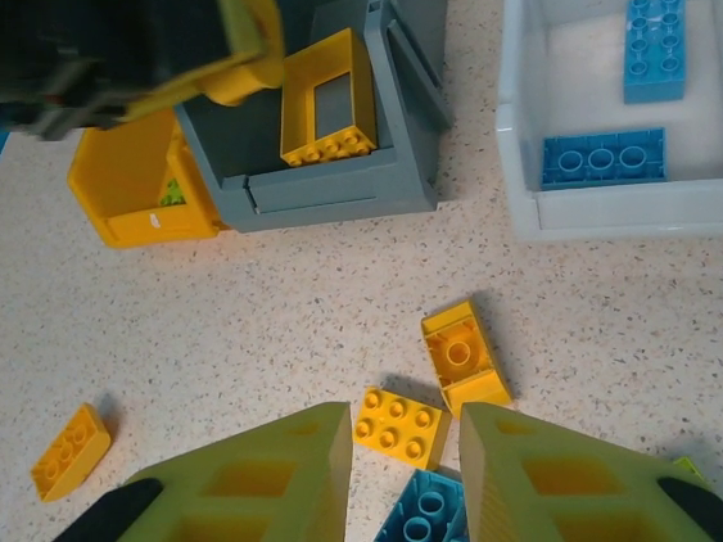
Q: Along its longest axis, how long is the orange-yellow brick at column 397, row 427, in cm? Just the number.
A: 4.9
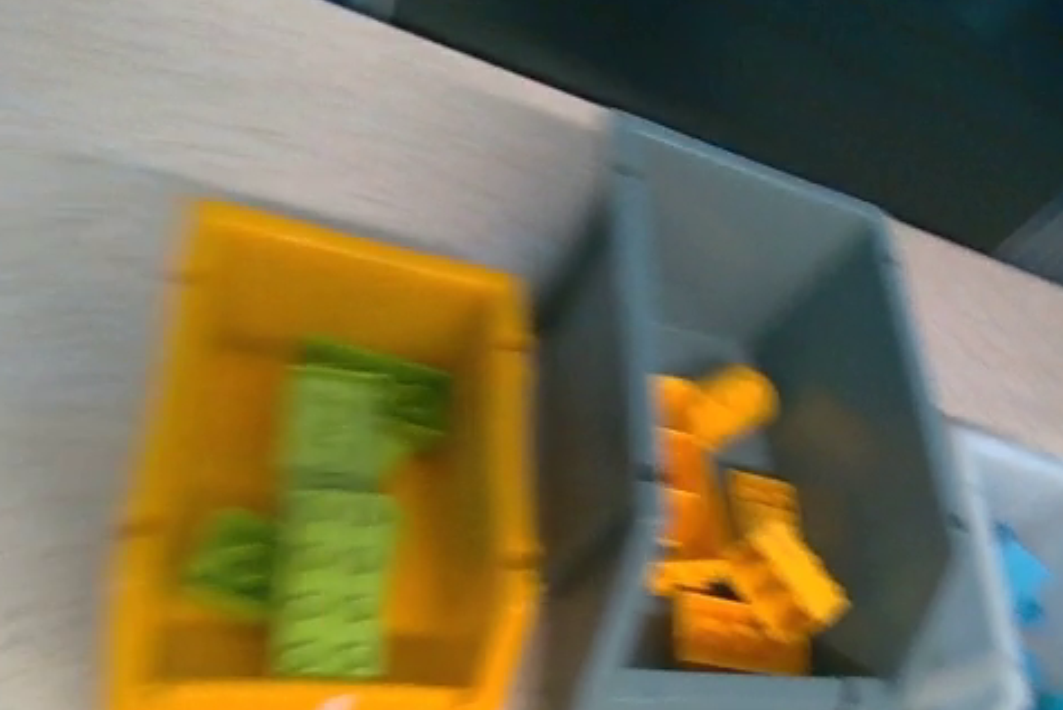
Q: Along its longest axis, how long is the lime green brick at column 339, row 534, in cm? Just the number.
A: 6.3
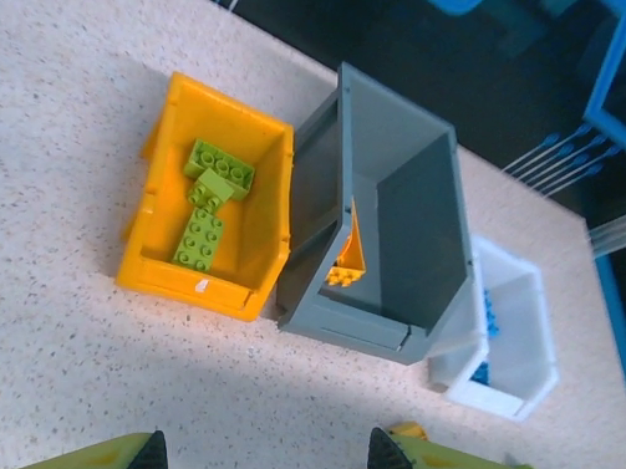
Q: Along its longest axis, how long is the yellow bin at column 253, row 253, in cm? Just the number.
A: 18.1
